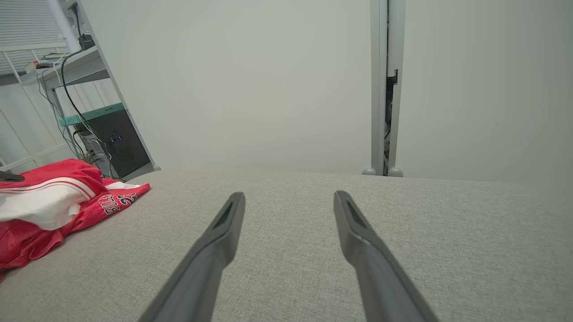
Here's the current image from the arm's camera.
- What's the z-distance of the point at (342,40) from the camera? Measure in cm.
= 54.2
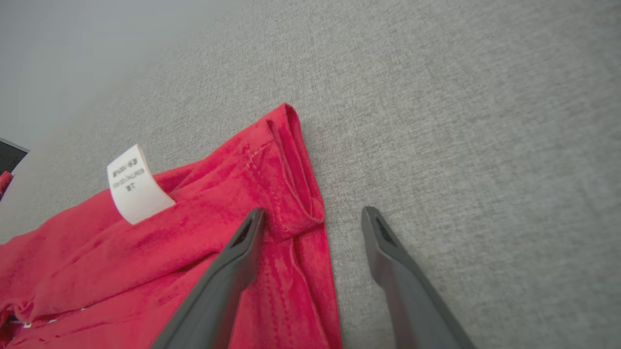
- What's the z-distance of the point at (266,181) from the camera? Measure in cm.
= 9.7
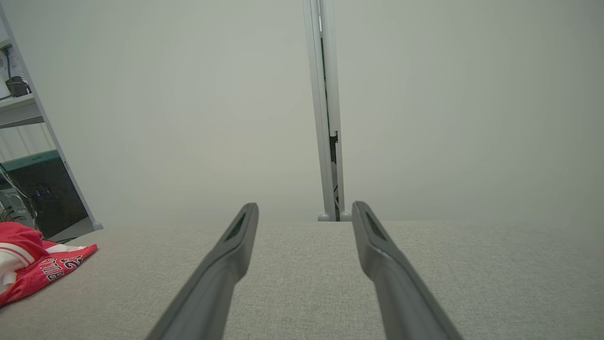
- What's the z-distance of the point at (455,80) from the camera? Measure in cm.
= 57.8
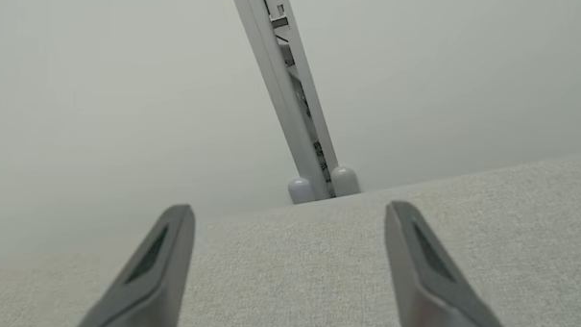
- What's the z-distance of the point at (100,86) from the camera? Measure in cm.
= 72.6
